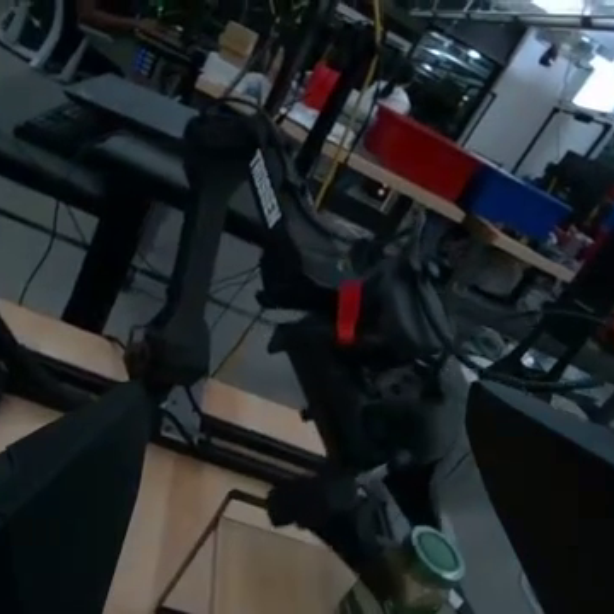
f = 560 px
- I'm aiming for the lid: left or right from here? Reply in plain English.
- My answer: right.
- How far forward of the tool tip is the lid, along the tool axis, in cm? Reply in plain English.
- Approx. 21.4 cm.
